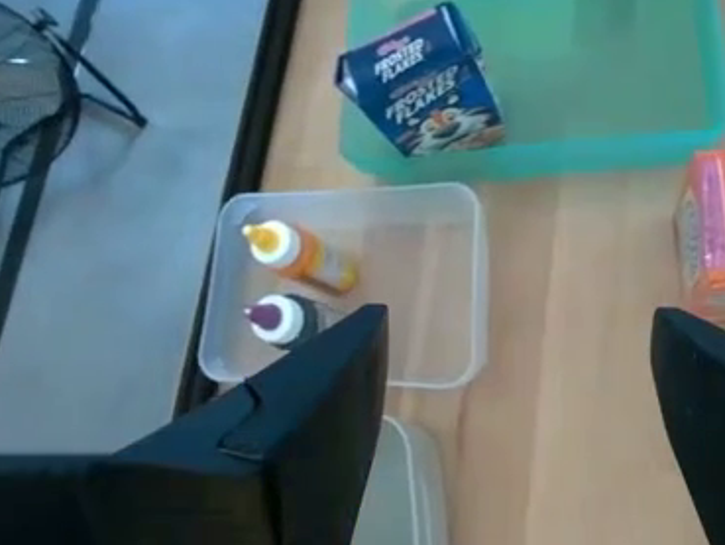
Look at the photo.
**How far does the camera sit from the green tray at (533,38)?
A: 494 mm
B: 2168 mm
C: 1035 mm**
A

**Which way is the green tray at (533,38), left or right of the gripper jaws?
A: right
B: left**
A

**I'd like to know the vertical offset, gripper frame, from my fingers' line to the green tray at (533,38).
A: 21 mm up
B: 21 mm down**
A

